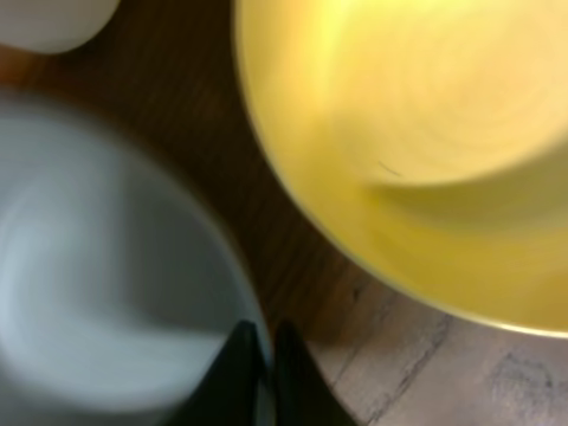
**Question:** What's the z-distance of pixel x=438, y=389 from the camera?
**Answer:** roughly 11.7 centimetres

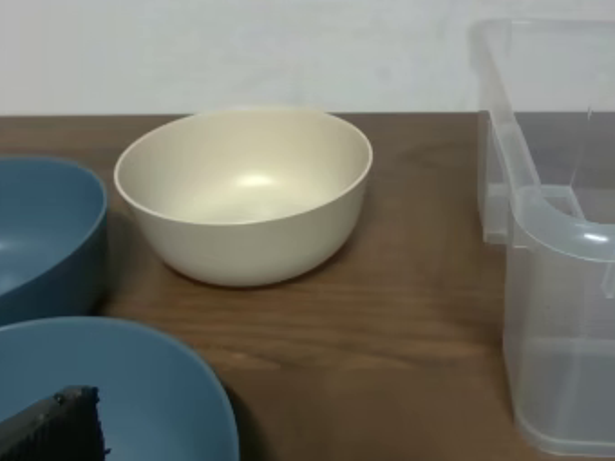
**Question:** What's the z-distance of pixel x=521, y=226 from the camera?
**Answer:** roughly 20.2 centimetres

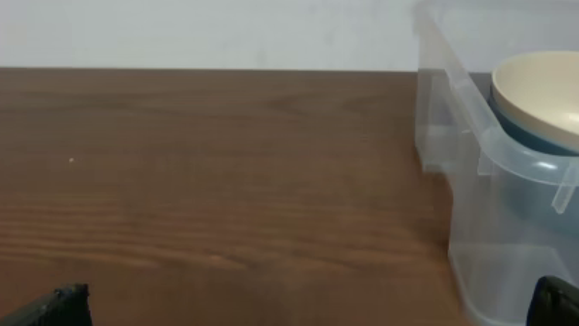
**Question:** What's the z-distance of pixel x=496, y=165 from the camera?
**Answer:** roughly 21.0 centimetres

